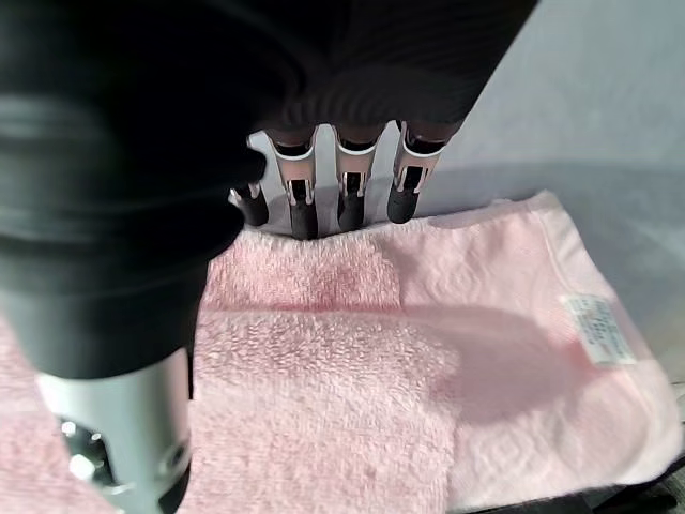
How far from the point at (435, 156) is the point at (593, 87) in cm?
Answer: 13.1 cm.
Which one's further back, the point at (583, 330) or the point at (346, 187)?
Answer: The point at (583, 330).
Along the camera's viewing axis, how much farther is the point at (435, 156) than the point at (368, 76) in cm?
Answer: 5.5 cm.
